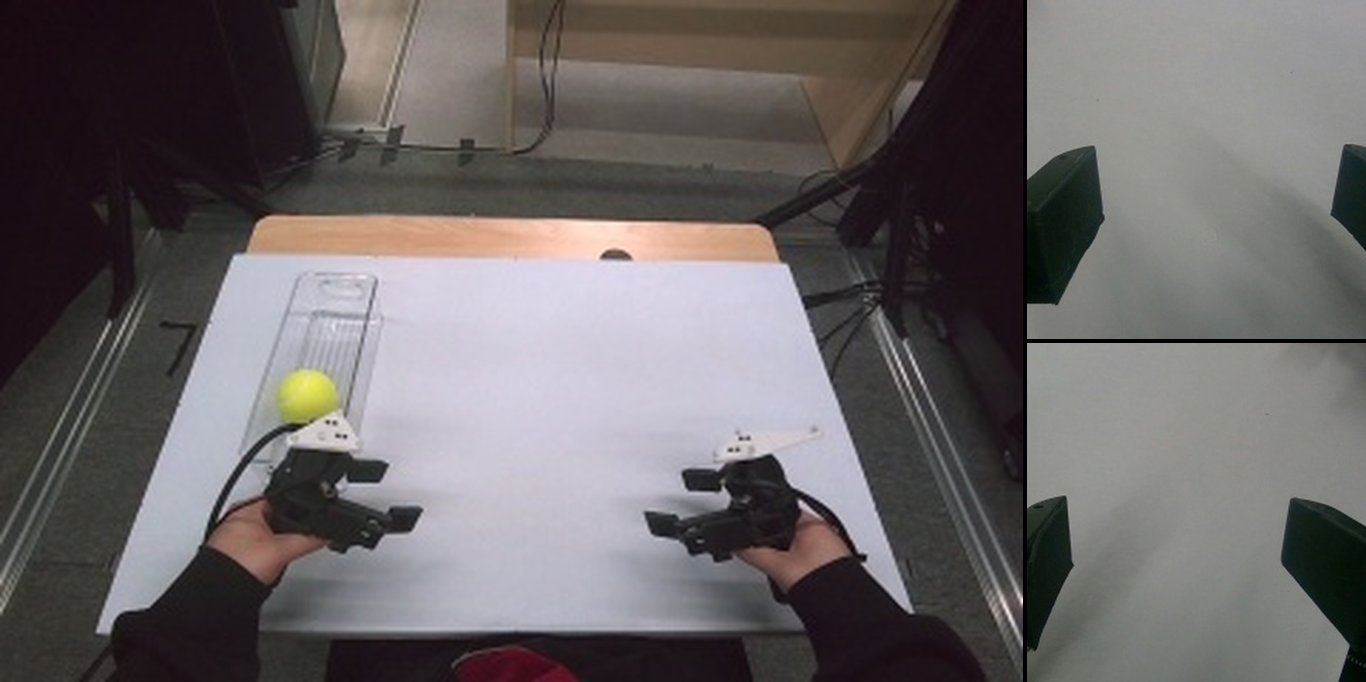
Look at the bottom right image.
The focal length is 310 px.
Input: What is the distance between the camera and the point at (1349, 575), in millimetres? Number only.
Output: 84
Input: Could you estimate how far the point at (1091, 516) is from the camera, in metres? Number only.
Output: 0.152
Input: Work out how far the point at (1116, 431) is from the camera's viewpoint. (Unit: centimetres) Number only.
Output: 17.8
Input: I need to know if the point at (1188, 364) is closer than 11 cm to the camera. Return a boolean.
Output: false
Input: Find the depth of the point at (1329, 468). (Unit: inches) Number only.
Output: 9.5
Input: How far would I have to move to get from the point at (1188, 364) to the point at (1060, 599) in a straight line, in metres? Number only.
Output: 0.186
